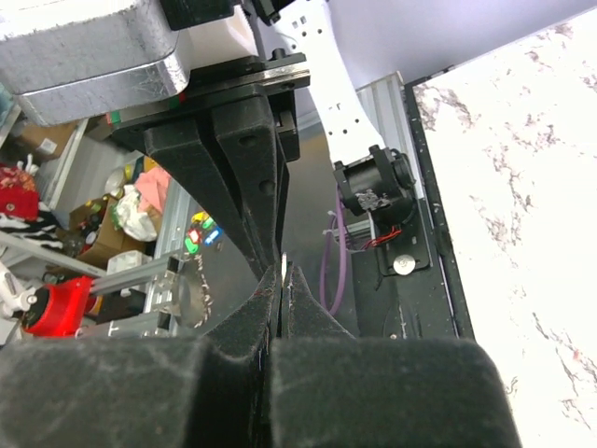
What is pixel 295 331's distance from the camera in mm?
82

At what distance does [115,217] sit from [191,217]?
53.03 inches

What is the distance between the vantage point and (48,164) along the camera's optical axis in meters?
1.872

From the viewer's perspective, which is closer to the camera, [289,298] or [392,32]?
[289,298]

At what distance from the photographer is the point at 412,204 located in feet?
1.695

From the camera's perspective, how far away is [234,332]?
0.083 metres

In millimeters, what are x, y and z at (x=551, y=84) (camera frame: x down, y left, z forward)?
(-202, -359, 518)

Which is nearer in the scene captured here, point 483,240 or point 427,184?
point 483,240

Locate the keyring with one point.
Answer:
(284, 262)

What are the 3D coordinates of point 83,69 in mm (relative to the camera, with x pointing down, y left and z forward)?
(-37, 51, 85)

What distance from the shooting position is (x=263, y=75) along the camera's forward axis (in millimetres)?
145

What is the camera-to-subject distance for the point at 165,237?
2.698 ft

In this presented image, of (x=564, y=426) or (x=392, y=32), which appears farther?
(x=392, y=32)

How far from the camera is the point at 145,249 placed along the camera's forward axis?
201.2 cm

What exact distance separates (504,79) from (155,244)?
186.6 centimetres

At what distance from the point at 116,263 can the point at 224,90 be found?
2010 millimetres

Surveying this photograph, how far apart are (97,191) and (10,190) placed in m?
0.850

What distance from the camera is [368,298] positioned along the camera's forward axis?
0.520 m
